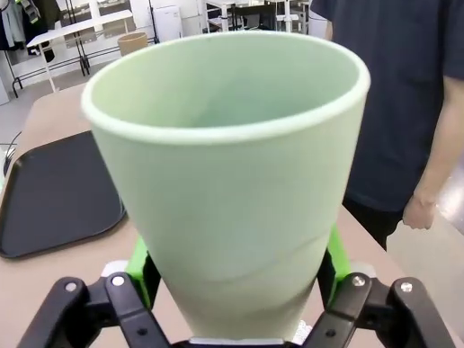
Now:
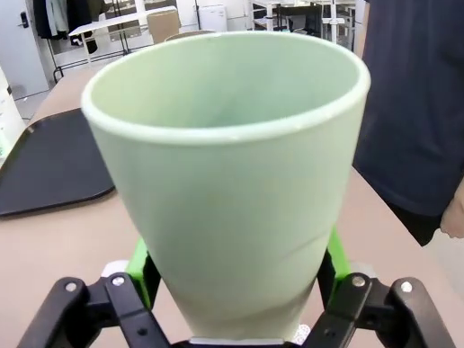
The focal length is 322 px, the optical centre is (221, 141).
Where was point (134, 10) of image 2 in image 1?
[89, 15]
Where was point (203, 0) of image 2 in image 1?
[157, 1]
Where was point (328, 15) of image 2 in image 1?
[282, 12]
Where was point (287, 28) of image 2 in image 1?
[242, 27]
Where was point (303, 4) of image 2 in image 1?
[257, 3]
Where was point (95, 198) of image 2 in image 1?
[106, 232]
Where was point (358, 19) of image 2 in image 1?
[312, 15]
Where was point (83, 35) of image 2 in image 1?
[40, 45]
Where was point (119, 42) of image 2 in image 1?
[75, 49]
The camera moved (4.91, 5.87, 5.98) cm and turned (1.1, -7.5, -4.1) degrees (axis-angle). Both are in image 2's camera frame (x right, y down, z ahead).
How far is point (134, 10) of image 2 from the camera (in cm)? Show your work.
Same point in image 1: (89, 15)
Lens distortion: too large to triangulate
Depth ≈ 380.6 cm
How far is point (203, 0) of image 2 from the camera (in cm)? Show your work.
Same point in image 1: (157, 1)
Lens distortion: too large to triangulate
Depth ≈ 399.0 cm
